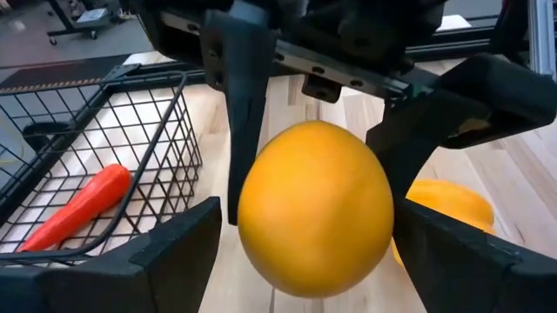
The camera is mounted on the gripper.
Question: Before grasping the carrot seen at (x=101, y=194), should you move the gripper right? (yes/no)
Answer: no

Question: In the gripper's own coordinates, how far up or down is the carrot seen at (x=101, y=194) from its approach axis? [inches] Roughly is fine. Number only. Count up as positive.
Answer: -4

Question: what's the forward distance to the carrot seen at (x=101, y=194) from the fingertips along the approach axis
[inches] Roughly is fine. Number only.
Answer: 8

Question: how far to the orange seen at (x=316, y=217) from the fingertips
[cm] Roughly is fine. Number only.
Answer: 3

